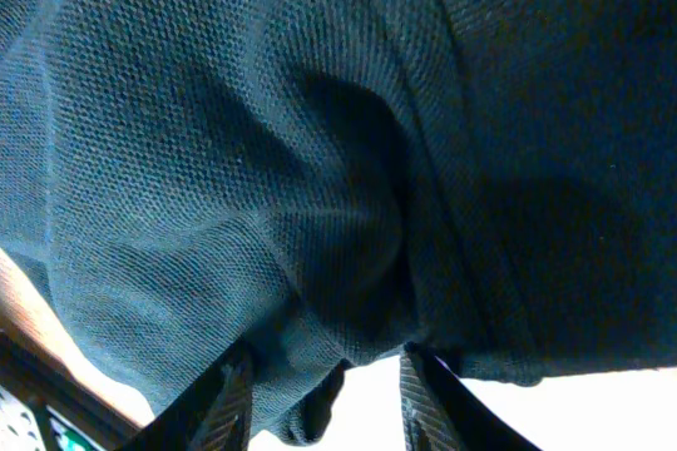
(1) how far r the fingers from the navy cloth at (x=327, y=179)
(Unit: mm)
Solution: 46
